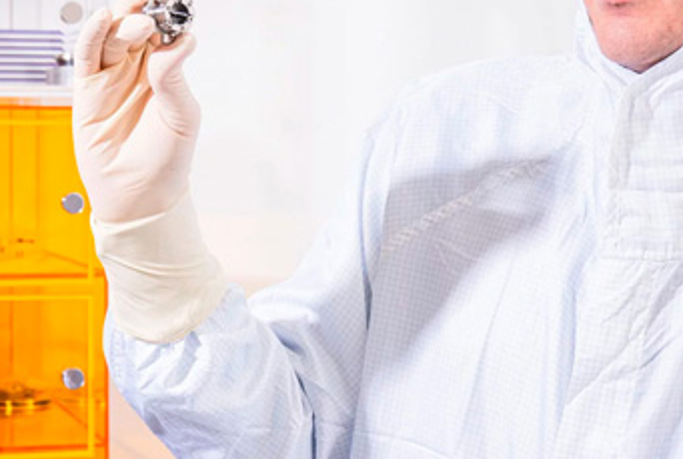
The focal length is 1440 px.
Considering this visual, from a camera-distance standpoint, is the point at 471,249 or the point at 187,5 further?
the point at 471,249

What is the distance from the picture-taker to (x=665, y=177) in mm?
1315

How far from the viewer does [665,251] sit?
4.30ft

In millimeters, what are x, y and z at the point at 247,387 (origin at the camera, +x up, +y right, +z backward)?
(-140, -84, -1277)

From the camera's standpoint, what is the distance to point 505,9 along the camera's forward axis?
10.4 ft

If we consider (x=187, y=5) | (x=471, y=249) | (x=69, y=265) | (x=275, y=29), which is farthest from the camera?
(x=275, y=29)

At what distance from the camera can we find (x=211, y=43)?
2945mm

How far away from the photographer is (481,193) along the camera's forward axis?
1.43 m

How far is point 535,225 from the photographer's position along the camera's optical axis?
1393mm

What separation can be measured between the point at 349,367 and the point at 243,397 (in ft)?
0.70

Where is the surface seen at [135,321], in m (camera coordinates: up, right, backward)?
(-0.08, -0.18, -1.25)

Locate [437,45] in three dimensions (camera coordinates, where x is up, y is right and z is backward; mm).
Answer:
(397, 206, -3119)

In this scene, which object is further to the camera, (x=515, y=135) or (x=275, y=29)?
(x=275, y=29)

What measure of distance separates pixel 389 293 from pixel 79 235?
113 centimetres

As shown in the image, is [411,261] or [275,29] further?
[275,29]

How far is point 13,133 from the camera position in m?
2.48

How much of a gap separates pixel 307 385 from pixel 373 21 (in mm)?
1749

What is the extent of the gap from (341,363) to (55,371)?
1176mm

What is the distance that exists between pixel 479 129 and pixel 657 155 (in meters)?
0.21

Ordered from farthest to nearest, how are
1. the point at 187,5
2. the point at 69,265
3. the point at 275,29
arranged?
the point at 275,29 > the point at 69,265 > the point at 187,5

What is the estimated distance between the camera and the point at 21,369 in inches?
99.8

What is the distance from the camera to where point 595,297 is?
4.28ft
